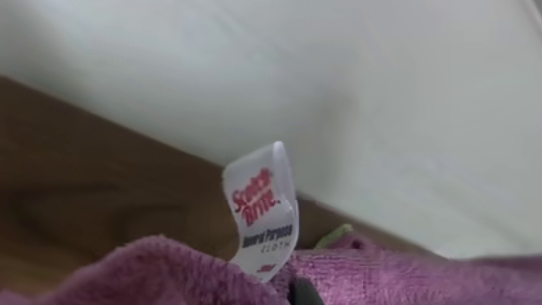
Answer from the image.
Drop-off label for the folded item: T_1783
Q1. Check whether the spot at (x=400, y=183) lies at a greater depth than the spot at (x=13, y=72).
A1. yes

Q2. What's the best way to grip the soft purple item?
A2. Pinch a thick fold of the fabric and lift gently, rather than pulling on the tag.

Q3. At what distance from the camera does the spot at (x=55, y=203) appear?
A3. 0.379 meters

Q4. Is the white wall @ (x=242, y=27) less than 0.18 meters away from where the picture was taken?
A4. no

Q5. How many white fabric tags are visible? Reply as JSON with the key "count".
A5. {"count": 1}

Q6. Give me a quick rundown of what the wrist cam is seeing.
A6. A fuzzy purple cloth fills the bottom of the frame, with a white printed tag sticking up from it. Behind it are a brown wood-look surface and a plain whitish area, both fairly blurry.

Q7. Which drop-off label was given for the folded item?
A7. T_1783

